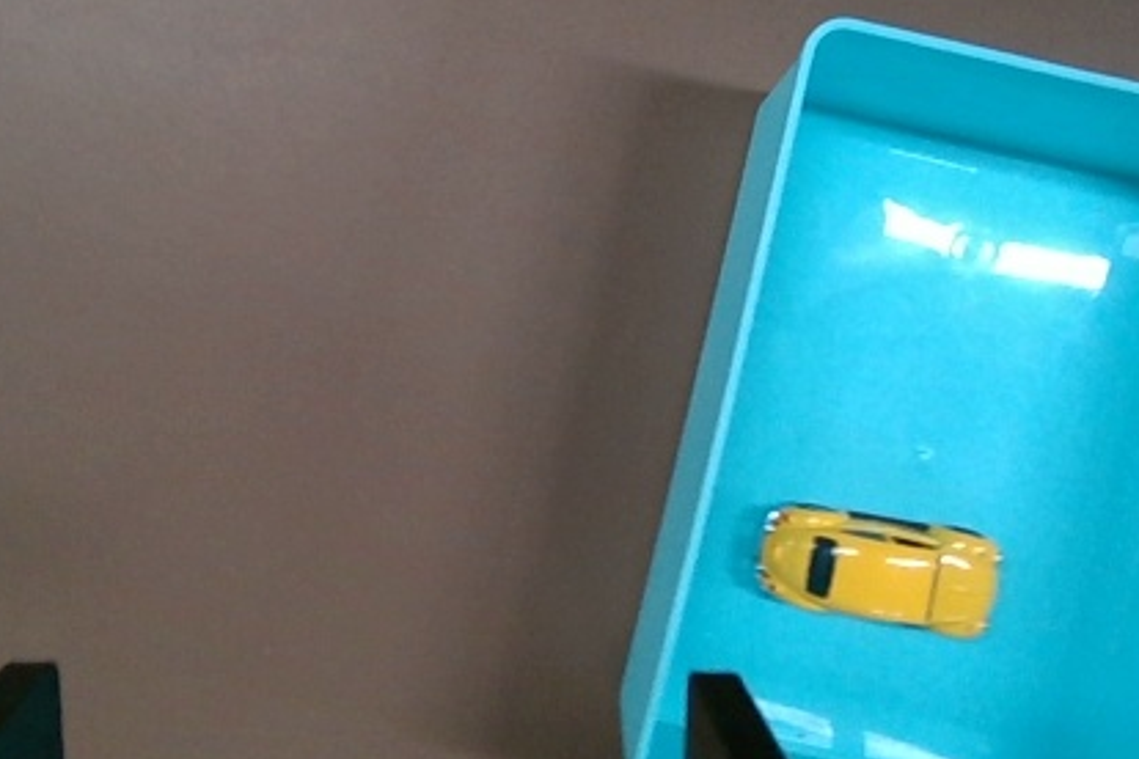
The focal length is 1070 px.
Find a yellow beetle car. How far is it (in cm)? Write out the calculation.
Pixel: (865, 565)
Opposite edges: (764, 546), (996, 589)
Span in the image = √((996 - 764)² + (589 - 546)²) = 236 px
Real span ≈ 10.4 cm
Depth = focal length × real span / span in the image = 1070 × 10.4 / 236 = 47.2 cm
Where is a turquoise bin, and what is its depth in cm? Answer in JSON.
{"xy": [1016, 314], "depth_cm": 49.3}
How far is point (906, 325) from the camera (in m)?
0.495
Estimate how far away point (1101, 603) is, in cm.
48.6
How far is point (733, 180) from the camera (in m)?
0.497
